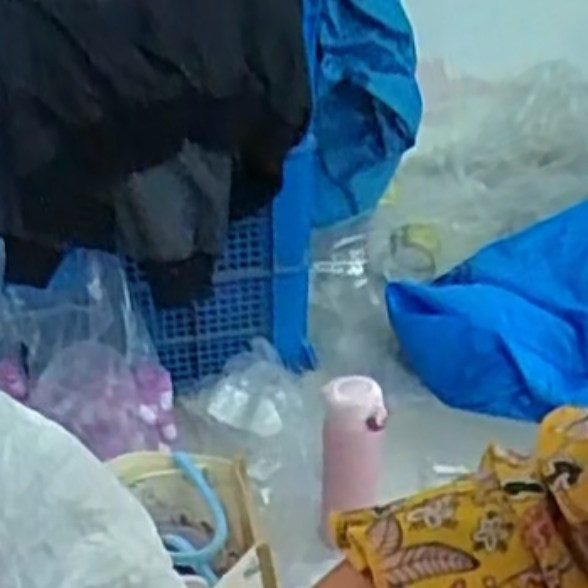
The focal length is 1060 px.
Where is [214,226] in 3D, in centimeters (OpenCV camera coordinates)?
(-9.5, -8.0, 126.9)

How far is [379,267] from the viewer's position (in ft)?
5.23

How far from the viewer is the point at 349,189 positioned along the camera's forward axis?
64.79 inches

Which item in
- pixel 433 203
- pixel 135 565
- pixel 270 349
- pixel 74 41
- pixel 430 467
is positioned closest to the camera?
pixel 135 565

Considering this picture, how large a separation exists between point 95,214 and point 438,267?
0.66 m

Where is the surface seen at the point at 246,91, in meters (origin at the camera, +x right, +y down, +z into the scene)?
(-0.052, -0.217, 1.167)

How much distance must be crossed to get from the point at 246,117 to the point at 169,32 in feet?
0.49

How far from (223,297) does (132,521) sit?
0.67 m

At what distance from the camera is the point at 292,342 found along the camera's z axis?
1452mm

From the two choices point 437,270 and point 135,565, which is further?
point 437,270

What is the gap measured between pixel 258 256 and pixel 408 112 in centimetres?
37.7

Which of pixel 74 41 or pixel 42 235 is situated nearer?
pixel 74 41

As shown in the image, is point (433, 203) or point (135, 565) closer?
point (135, 565)

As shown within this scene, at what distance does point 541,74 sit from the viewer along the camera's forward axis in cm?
189.2

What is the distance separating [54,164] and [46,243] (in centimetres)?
10.4

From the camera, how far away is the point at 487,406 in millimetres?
1392

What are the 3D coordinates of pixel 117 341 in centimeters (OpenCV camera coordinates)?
(-21.1, 5.6, 124.8)

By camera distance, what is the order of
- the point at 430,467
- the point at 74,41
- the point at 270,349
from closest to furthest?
the point at 74,41, the point at 430,467, the point at 270,349

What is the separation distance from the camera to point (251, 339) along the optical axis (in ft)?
4.60

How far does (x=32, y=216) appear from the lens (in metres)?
1.15

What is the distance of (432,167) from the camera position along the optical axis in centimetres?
193.4

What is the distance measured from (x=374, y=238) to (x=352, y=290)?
0.370 ft

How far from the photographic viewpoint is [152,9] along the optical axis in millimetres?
1056
